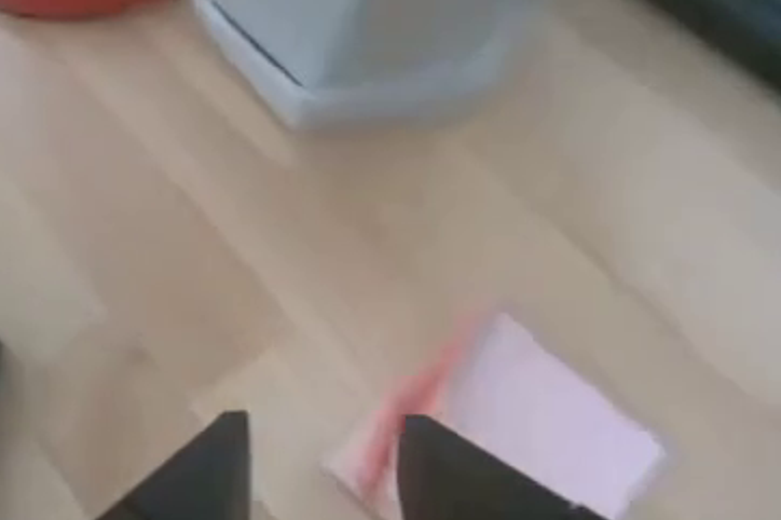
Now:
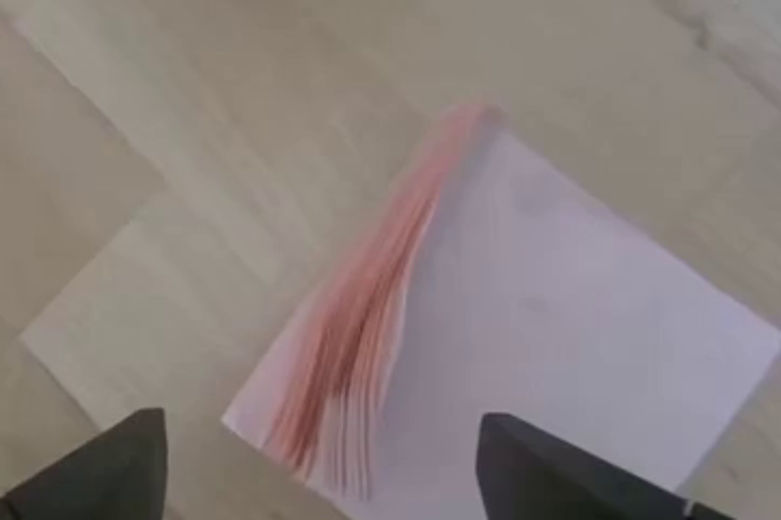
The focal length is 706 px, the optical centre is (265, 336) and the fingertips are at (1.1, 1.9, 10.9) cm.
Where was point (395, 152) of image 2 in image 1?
[441, 324]
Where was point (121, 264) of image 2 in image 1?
[264, 371]
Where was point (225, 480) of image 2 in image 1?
[321, 510]
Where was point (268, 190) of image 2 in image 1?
[361, 340]
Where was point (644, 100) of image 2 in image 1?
[586, 311]
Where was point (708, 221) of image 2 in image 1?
[625, 382]
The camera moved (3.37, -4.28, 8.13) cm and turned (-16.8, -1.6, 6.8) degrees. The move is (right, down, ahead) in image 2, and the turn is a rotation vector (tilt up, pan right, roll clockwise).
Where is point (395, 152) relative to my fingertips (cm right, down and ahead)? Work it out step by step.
In image 1: (441, 324)
Lens distortion: small
Corrected for the turn = (441, 324) rotated by (16.8, 1.6, -6.8) degrees = (457, 85)
Parallax in y = 85 - 152 = -67 px
Pixels from centre = 85 - 336 = -251 px
Depth = (focal length · move down - pixels from centre · move ahead) / parallax = (706 · (-4.28) - (-251) · 8.13) / (-67) = (-3021.68 - (-2040.63)) / (-67) = -981.05 / (-67) = 14.6 cm
Right of the camera = (x - centre x) · depth / focal length = (395 - 265) · 14.6 / 706 = 2.7 cm
Down from the camera = (y - centre y) · depth / focal length = (152 - 336) · 14.6 / 706 = -3.8 cm
From the fingertips = (right, down, depth) - fingertips = (2.7, -3.8, 14.6) - (1.1, 1.9, 10.9) = (1.6, -5.7, 3.7) cm
Between the fingers? no
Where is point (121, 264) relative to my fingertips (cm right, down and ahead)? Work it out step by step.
In image 1: (264, 371)
Lens distortion: small
Corrected for the turn = (264, 371) rotated by (16.8, 1.6, -6.8) degrees = (276, 160)
Parallax in x = 276 - 121 = 155 px
Pixels from centre = 276 - 265 = 11 px
Depth = (focal length · move right - pixels from centre · move ahead) / parallax = (706 · 3.37 - 11 · 8.13) / 155 = (2379.22 - 89.43) / 155 = 2289.79 / 155 = 14.8 cm
Right of the camera = (x - centre x) · depth / focal length = (121 - 265) · 14.8 / 706 = -3.0 cm
Down from the camera = (y - centre y) · depth / focal length = (264 - 336) · 14.8 / 706 = -1.5 cm
From the fingertips = (right, down, depth) - fingertips = (-3.0, -1.5, 14.8) - (1.1, 1.9, 10.9) = (-4.1, -3.4, 3.9) cm
Between the fingers? no
